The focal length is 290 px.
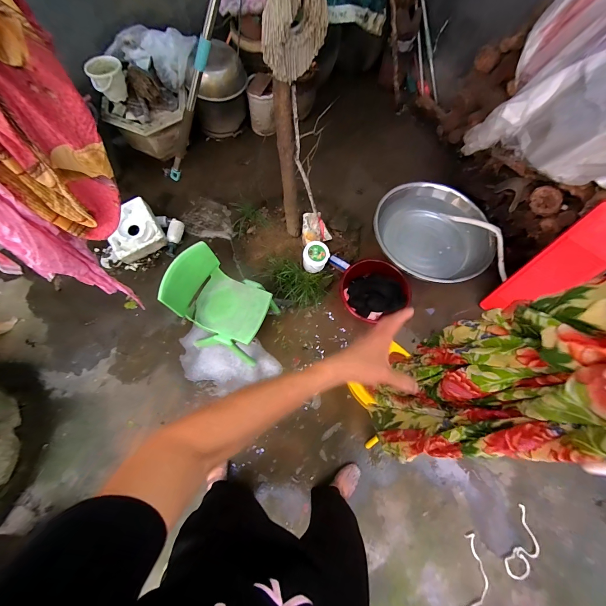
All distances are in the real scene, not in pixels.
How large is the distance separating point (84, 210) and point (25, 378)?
0.947 metres

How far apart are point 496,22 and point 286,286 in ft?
5.883

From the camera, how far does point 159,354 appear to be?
1376 millimetres

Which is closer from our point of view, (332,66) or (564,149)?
(564,149)

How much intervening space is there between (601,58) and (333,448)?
1.737 meters

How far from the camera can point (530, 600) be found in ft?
3.393

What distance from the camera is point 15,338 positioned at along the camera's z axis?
53.67 inches

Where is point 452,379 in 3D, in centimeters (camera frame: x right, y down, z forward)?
(20.4, 10.5, 39.6)

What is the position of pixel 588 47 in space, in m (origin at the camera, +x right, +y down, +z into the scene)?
(1.026, -0.919, 1.047)

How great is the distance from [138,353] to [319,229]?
1.076m

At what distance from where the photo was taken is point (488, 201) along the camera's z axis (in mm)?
1524

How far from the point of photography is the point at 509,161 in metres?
1.346

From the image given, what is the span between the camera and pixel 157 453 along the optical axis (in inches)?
10.99

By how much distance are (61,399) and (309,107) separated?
2.125m

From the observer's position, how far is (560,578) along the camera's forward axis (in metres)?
1.057

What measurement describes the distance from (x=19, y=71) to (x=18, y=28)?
6.9 centimetres

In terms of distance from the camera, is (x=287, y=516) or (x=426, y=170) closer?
(x=287, y=516)

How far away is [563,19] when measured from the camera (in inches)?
42.92

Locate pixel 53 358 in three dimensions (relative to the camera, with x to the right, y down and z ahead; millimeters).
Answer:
(-1133, 252, 1325)

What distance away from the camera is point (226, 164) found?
206.4cm

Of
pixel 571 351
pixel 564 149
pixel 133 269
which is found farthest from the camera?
pixel 133 269

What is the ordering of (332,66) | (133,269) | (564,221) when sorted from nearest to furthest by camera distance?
(564,221), (133,269), (332,66)

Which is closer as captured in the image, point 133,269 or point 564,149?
point 564,149
